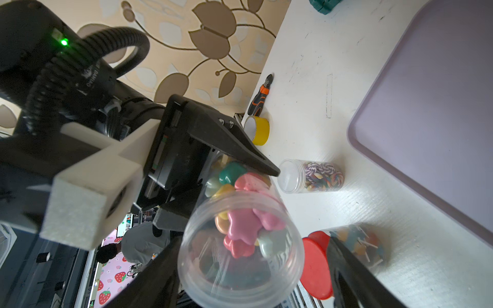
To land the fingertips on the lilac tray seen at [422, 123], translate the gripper two hundred twenty-nine millimetres right, fifteen millimetres up and one hundred sixty-three millimetres forward.
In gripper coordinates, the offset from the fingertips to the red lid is eighty millimetres right, one hundred thirty-nine millimetres down and sixty-five millimetres forward.
